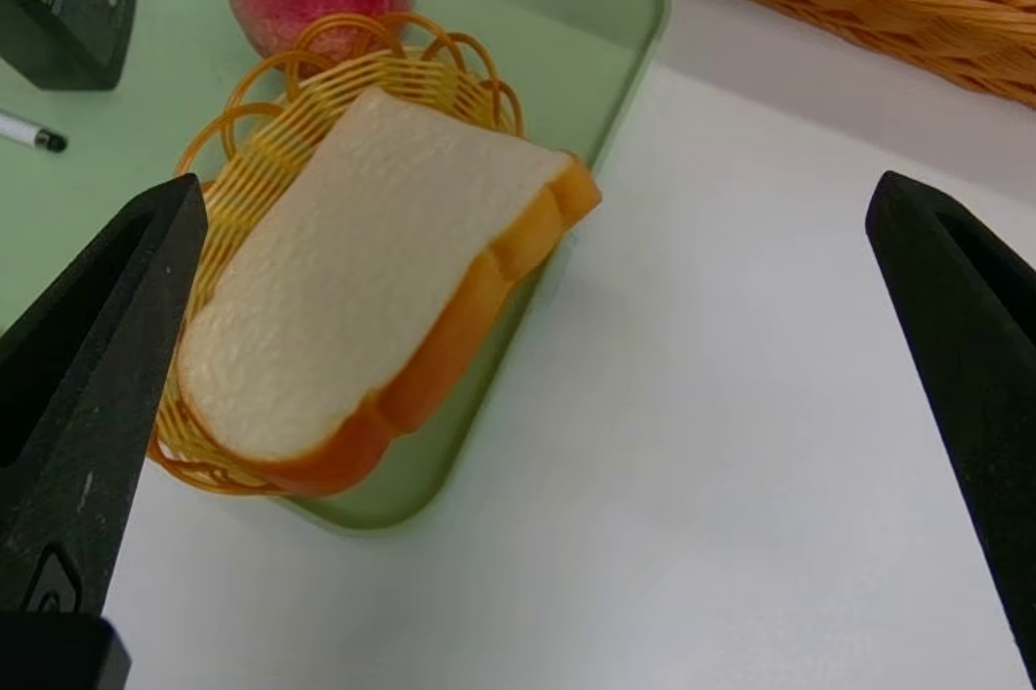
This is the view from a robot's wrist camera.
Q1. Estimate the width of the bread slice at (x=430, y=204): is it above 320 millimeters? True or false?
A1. False

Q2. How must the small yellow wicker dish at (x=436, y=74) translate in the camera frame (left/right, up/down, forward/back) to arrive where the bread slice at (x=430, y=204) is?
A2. 0 millimeters left, 52 millimeters down, 56 millimeters back

